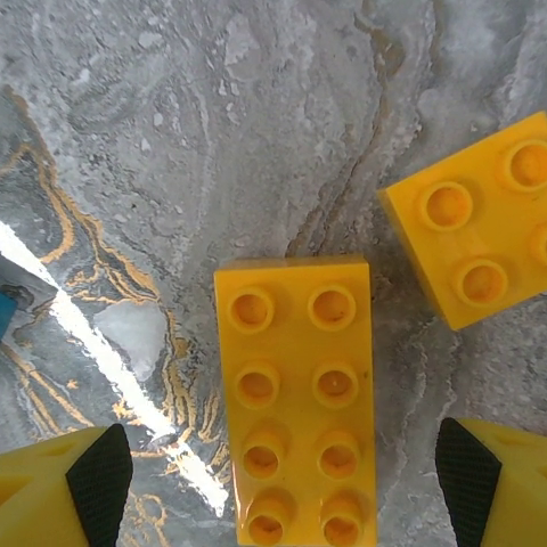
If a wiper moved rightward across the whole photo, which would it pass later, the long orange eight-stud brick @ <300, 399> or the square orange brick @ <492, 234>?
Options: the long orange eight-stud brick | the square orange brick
the square orange brick
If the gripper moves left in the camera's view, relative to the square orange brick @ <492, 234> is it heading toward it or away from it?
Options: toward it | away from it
away from it
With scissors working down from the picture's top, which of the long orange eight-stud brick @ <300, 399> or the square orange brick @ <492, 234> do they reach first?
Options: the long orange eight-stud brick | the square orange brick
the square orange brick
